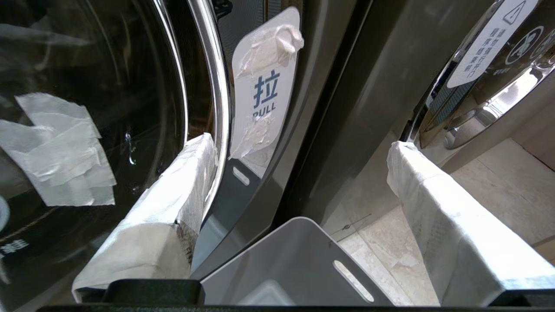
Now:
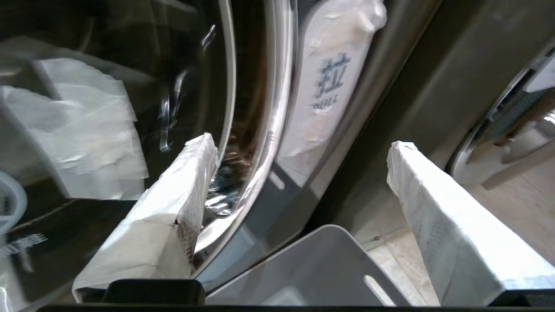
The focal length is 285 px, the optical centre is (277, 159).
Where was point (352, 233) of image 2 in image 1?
[321, 223]
